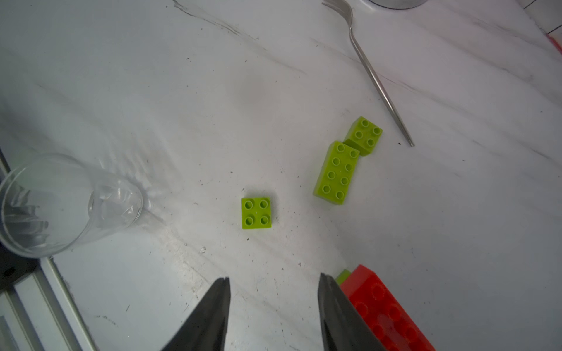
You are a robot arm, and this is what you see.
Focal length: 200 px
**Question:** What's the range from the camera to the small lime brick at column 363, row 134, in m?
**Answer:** 0.232 m.

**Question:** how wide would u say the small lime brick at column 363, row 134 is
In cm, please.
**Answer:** 3.5 cm.

